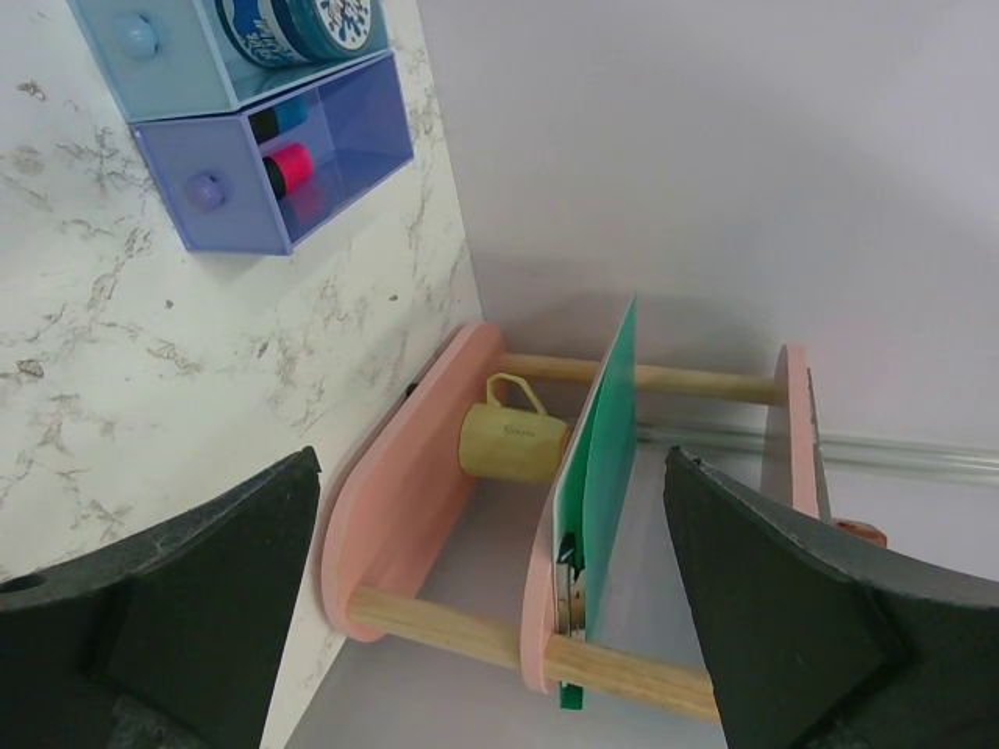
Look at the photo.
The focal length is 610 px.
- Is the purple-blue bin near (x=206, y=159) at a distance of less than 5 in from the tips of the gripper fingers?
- Nope
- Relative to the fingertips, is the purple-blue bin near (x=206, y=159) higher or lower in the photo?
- Higher
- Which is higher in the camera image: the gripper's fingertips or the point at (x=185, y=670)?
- The gripper's fingertips
